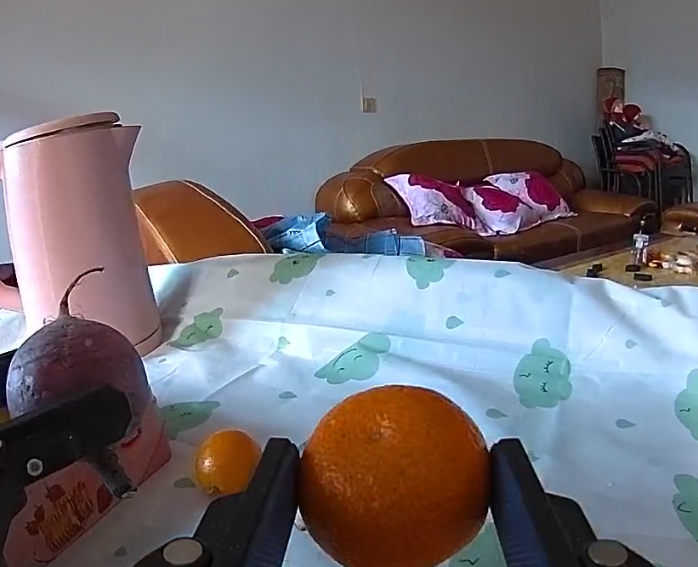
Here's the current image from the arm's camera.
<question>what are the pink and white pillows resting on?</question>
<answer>the brown leather sofa</answer>
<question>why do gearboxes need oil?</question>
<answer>Oil cuts friction and wear between the gear teeth and helps carry away heat.</answer>
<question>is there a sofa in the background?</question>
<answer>yes, a brown one</answer>
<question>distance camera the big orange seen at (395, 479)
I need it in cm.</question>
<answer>I'd say 10.1 cm.</answer>
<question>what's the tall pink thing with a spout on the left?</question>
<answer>a pitcher or kettle</answer>
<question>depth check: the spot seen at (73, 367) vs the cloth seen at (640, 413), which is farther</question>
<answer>The cloth is more distant.</answer>
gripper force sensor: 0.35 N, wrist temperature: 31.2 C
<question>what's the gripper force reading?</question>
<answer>The gripper force reads 0.35 N.</answer>
